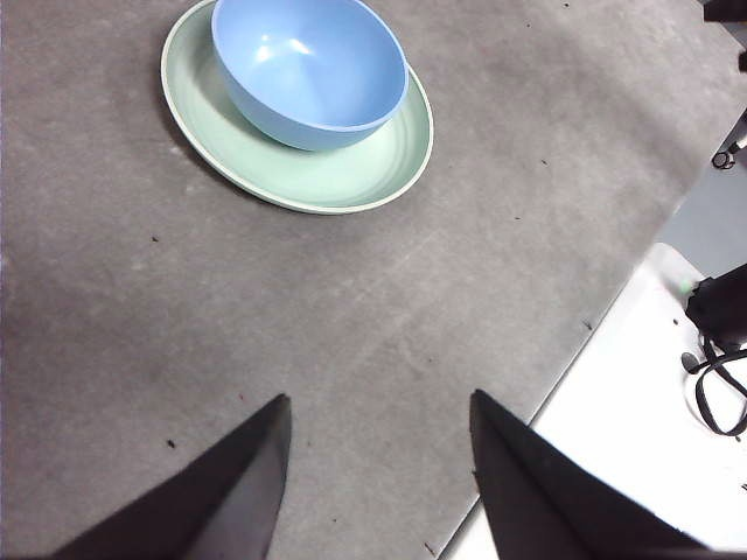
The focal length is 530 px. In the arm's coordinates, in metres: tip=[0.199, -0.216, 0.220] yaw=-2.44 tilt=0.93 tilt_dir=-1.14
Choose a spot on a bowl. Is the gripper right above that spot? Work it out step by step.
Bowl: pixel (309, 64)
Spot straight below the gripper: (263, 513)
Error right in the picture ≈ -0.001 m
Error up in the picture ≈ 0.331 m
Picture right, in the arm's axes = (cos(yaw), sin(yaw)) = (cos(-2.44), sin(-2.44)) = (-0.764, -0.645)
Picture up, in the arm's axes = (-sin(yaw), cos(yaw)) = (0.645, -0.764)
Move = error right × picture right + error up × picture up = -0.001 × (-0.764, -0.645) + 0.331 × (0.645, -0.764) = (0.214, -0.252) m
Target = tip + move = (0.199, -0.216) + (0.214, -0.252) = (0.413, -0.468) m
Length of the move = √(0.214² + (-0.252)²) = 0.331 m
Lined up (within 0.02 m)? 0.331 ≥ 0.02, so no
